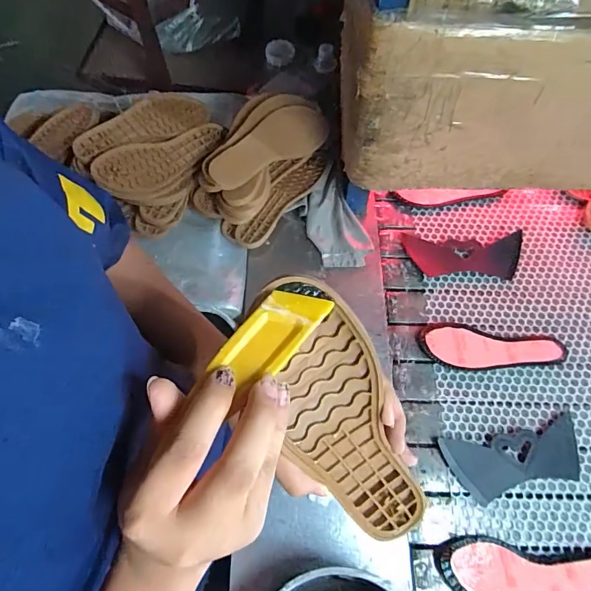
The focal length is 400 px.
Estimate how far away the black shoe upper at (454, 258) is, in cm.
75.6
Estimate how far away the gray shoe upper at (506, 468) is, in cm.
60.7
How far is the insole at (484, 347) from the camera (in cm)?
67.3
